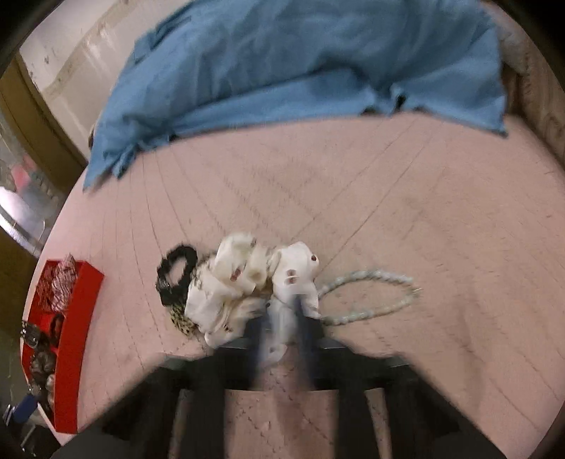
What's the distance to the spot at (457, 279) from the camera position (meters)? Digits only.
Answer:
0.11
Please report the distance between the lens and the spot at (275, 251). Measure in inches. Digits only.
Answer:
5
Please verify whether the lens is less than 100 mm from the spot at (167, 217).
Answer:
no
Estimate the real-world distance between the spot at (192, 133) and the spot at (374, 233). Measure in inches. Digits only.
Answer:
14
